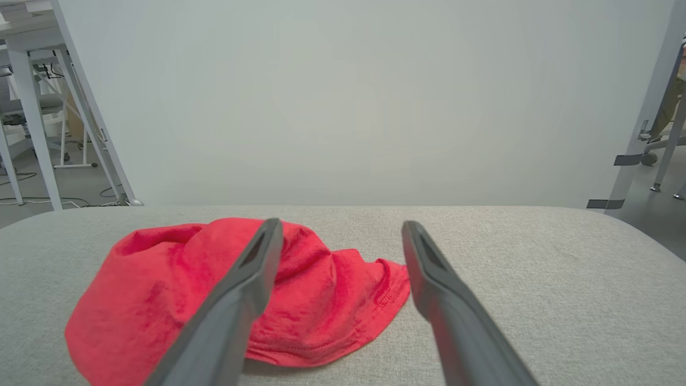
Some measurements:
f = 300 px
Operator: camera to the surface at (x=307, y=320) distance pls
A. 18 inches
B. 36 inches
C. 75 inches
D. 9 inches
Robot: D
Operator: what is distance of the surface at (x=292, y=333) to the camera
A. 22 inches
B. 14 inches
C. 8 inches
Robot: C
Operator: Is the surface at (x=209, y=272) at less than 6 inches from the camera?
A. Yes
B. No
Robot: B
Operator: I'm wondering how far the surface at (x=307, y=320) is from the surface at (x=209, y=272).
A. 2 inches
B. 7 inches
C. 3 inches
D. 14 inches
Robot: C
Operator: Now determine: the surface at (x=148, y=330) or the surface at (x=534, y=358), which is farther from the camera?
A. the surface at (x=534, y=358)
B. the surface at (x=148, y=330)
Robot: A
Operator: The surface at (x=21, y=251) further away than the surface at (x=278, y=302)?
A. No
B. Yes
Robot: B
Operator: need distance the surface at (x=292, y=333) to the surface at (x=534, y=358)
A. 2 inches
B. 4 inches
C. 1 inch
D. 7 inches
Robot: D
